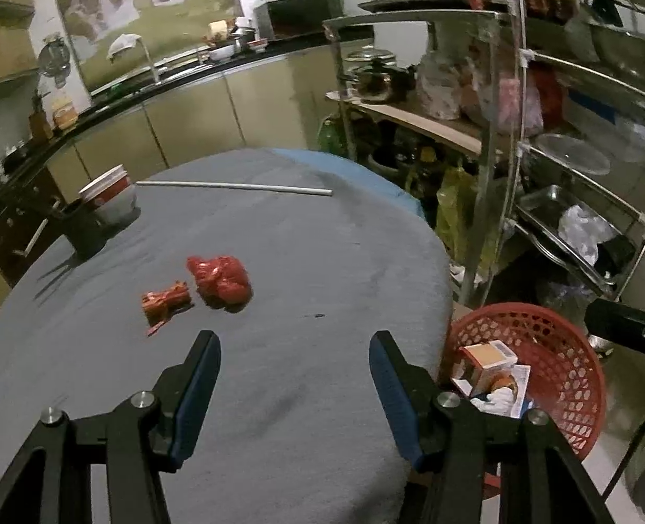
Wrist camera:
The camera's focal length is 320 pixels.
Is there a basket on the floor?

Yes, there is a red plastic basket on the floor.

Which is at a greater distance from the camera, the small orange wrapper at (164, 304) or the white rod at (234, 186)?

The white rod

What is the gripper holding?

Nothing; it is empty.

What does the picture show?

Two black gripper jaws reach toward a round grey-covered table with red items, a thin white rod and a dark cup on it, in a kitchen with a metal shelf rack and a red basket.

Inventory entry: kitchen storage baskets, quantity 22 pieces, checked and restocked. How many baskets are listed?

22 pieces

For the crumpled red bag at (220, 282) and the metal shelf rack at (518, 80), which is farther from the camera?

The metal shelf rack

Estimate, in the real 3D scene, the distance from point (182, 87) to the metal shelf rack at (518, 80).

143.4 cm

